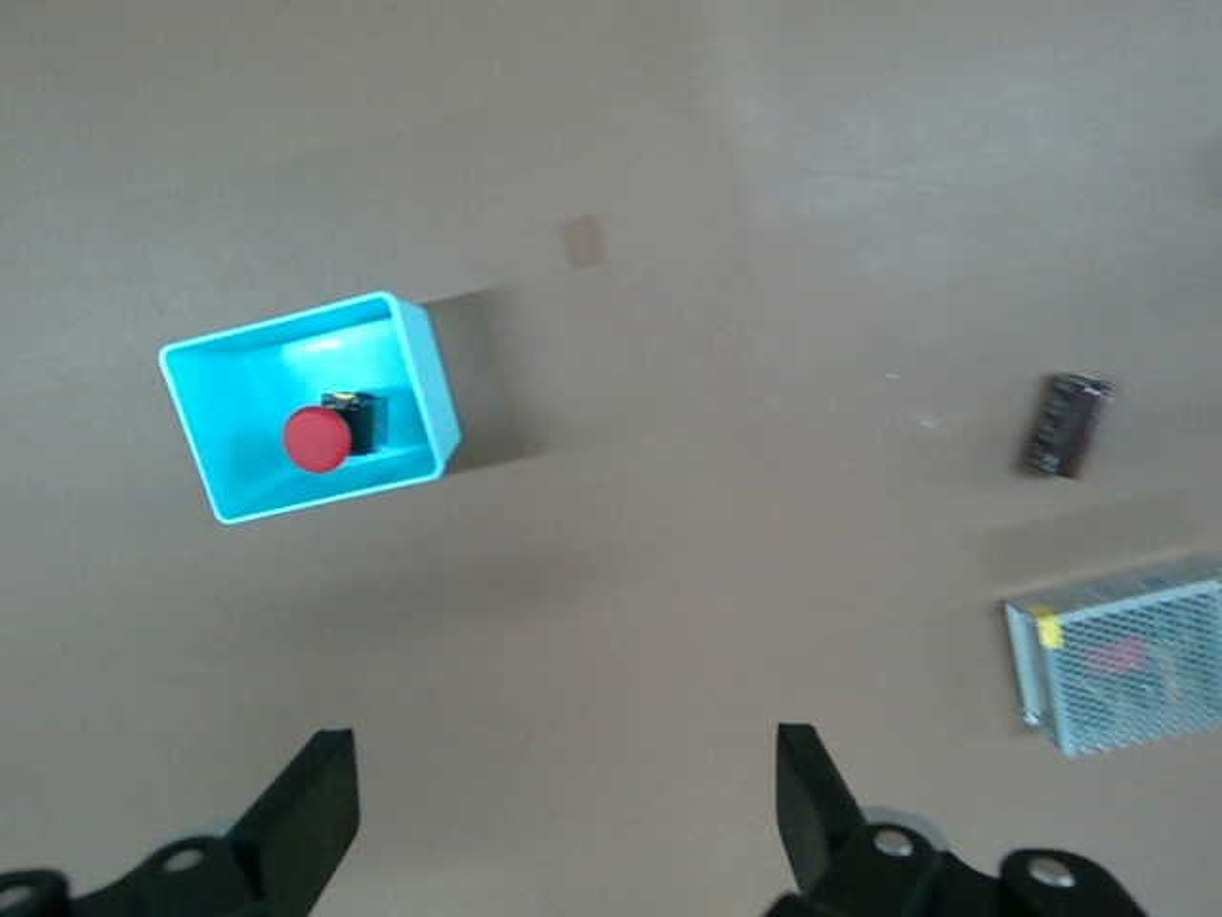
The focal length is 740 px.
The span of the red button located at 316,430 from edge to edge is 38 millimeters.
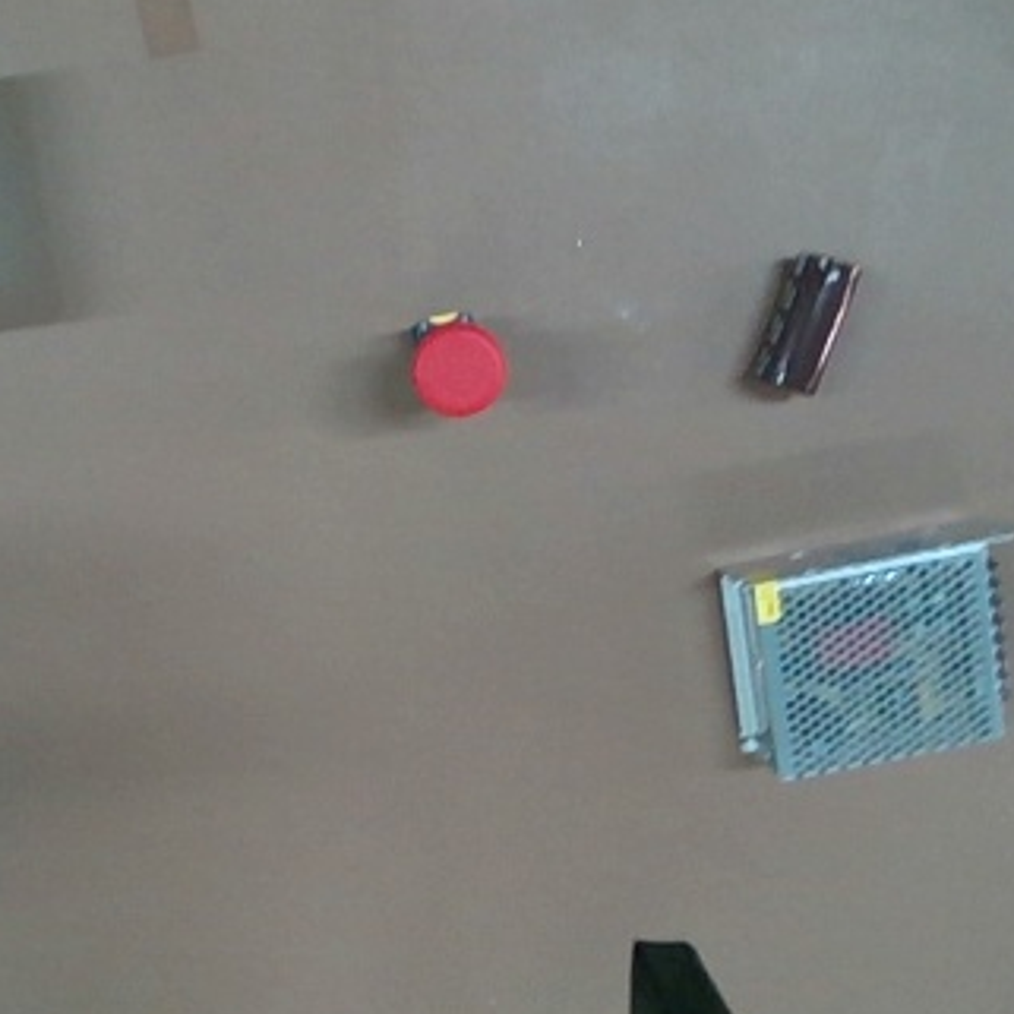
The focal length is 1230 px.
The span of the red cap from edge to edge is 38 millimeters.
